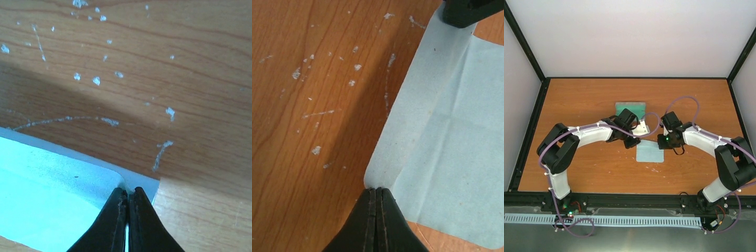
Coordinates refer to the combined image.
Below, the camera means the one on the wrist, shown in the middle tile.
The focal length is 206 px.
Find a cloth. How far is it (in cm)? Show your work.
Location: (463, 142)
Edge pixels: (427, 226), (503, 46)
Apparent span = sqrt((503 - 427)**2 + (226 - 46)**2) = 195 px
Actual span ~ 13.6 cm
Depth = focal length * actual span / apparent span = 206 * 13.6 / 195 = 14.4 cm
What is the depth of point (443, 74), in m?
0.12
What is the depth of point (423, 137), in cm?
13.7
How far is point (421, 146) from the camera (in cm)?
13.6
